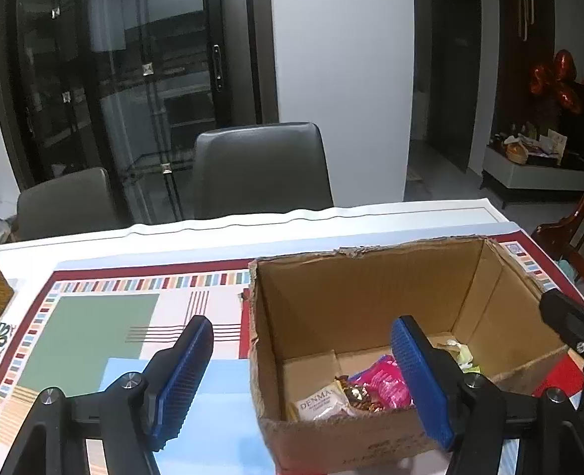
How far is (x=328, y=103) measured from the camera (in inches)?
46.82

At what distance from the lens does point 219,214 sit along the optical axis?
85.5cm

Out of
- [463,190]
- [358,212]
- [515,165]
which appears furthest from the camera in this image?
[463,190]

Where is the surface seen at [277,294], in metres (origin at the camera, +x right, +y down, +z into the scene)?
(-0.014, 0.052, 0.273)

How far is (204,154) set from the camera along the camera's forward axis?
2.708ft

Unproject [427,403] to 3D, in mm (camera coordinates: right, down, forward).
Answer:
(41, 50, 76)

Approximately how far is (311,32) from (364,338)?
1153 millimetres

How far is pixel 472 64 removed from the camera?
2044 mm

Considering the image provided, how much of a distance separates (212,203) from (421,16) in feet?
10.885

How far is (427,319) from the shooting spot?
31.5 cm

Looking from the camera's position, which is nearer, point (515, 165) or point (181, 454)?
point (181, 454)

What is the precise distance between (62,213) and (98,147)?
0.848m

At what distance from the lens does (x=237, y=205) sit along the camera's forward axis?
0.850 metres

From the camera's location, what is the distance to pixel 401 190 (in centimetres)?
143.6

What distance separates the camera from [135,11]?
967 mm

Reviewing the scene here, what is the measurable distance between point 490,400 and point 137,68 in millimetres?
1557

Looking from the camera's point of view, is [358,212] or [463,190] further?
[463,190]

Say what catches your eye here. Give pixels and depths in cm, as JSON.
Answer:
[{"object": "desk", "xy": [186, 236], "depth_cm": 57.3}, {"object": "cardboard box", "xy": [356, 437], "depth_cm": 15.2}]
